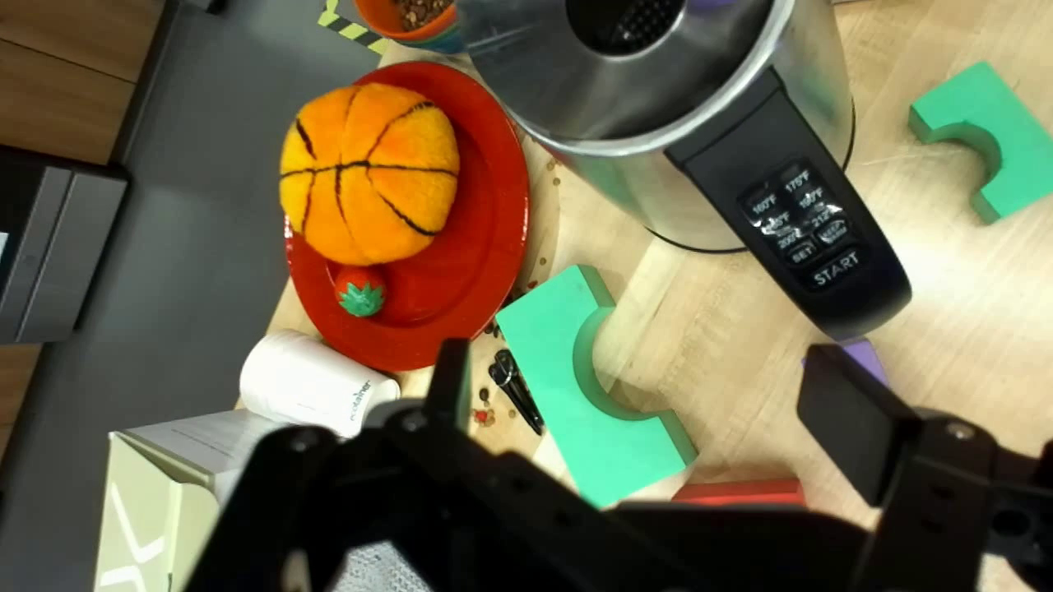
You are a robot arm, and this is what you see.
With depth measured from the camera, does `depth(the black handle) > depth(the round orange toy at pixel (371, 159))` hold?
no

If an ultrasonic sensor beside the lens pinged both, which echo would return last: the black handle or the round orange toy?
the round orange toy

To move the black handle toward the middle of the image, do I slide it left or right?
left

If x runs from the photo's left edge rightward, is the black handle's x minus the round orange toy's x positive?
yes

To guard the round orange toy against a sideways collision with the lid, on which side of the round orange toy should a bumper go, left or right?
right

